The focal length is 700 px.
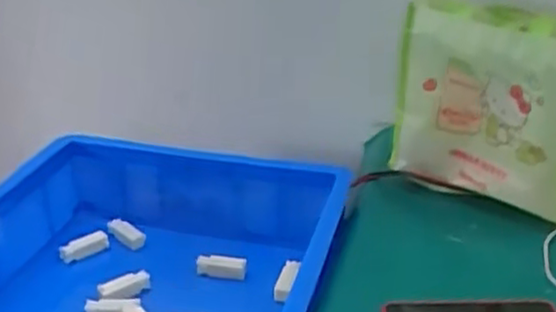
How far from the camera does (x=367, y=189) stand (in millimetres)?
927

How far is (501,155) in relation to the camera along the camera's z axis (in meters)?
0.819

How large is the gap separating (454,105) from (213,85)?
0.978 feet

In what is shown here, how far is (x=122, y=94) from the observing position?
103.4cm

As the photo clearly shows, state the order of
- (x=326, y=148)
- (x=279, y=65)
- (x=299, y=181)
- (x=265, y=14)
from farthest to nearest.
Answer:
(x=326, y=148)
(x=299, y=181)
(x=279, y=65)
(x=265, y=14)

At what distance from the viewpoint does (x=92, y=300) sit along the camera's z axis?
82.4 cm

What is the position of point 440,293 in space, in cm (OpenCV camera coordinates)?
(16.4, 13.9, 70.1)

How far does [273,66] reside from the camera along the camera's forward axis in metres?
0.739

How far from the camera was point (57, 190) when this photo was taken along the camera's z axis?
0.994m

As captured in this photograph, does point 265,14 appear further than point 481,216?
No

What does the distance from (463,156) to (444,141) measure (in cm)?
2.9

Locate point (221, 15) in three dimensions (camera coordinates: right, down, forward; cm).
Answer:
(-5.1, -12.7, 62.5)

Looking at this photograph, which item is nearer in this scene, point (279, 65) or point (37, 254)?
point (279, 65)

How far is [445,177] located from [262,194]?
0.796 feet

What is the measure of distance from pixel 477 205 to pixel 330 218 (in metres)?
0.187

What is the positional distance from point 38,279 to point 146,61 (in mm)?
310

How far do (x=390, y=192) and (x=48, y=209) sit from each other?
0.475 meters

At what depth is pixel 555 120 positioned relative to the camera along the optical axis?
0.738 metres

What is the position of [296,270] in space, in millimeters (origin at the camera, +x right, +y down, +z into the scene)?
(22, 142, 863)

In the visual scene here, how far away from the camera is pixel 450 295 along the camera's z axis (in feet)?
2.284

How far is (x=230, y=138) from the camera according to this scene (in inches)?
41.57

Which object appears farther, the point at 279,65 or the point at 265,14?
the point at 279,65

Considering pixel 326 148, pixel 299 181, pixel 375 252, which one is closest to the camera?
pixel 375 252
